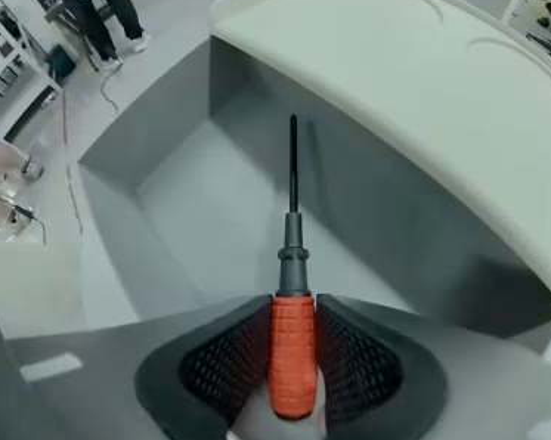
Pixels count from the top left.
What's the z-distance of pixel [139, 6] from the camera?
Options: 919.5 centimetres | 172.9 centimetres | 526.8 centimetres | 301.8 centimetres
172.9 centimetres
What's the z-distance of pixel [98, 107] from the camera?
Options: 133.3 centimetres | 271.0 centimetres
133.3 centimetres
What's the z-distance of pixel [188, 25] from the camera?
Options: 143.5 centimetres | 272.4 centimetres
143.5 centimetres
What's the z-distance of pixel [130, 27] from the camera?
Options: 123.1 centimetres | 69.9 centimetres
123.1 centimetres
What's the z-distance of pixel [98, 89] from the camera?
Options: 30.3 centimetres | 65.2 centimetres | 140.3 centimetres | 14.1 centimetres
140.3 centimetres
